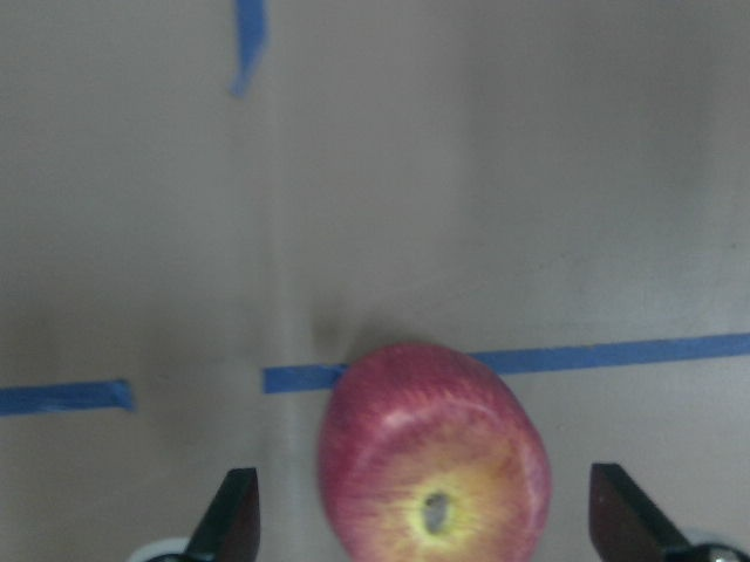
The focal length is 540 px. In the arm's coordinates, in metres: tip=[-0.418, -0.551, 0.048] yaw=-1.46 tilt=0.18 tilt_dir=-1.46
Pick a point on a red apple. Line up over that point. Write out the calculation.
Red apple: at (434, 465)
Where the gripper would land: (420, 477)
Gap right in the image ≈ 0.004 m
Gap up in the image ≈ 0.005 m
Image right, in the arm's axes = (cos(yaw), sin(yaw)) = (cos(-1.46), sin(-1.46)) = (0.111, -0.994)
Image up, in the arm's axes = (-sin(yaw), cos(yaw)) = (0.994, 0.111)
Move = gap right × image right + gap up × image up = 0.004 × (0.111, -0.994) + 0.005 × (0.994, 0.111) = (0.005, -0.003) m
New position = tip + move = (-0.418, -0.551) + (0.005, -0.003) = (-0.413, -0.554) m
Length of the move = √(0.005² + (-0.003)²) = 0.006 m
Lined up before moving (within 0.02 m)? 0.006 < 0.02, so yes
